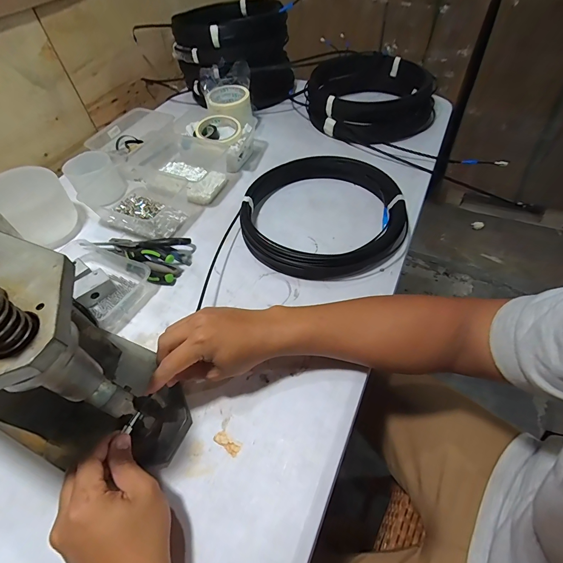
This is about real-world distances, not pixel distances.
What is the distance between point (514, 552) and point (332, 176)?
1.921ft

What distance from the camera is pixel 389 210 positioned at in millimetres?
541

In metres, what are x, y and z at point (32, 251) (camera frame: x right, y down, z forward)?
(-0.205, -0.025, 0.264)

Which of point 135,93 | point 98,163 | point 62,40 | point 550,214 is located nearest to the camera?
point 98,163

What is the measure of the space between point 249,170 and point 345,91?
0.452 meters

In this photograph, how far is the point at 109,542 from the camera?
247 millimetres

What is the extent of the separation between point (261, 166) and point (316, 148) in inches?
5.24

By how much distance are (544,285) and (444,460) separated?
1.180 m

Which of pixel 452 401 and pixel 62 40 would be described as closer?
pixel 452 401

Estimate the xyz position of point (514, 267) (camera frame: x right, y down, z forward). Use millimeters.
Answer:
(970, -59, 1333)

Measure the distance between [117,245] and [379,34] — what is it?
1245 millimetres

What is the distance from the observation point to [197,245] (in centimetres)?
57.1

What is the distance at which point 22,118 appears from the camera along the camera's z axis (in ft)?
2.361

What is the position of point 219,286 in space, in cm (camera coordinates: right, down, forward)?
(-9.8, 0.8, 50.9)

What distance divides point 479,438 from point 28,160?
1.071 m

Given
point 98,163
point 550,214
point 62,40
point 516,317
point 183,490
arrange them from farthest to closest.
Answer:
point 550,214, point 62,40, point 98,163, point 183,490, point 516,317

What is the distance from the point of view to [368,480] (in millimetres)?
931

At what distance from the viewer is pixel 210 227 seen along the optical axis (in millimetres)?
590

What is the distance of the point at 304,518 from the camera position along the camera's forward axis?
1.027 feet

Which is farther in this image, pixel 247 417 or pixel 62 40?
pixel 62 40

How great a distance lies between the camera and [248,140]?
0.682m

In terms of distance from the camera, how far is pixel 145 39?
0.916 meters

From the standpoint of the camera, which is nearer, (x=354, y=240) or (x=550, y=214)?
(x=354, y=240)
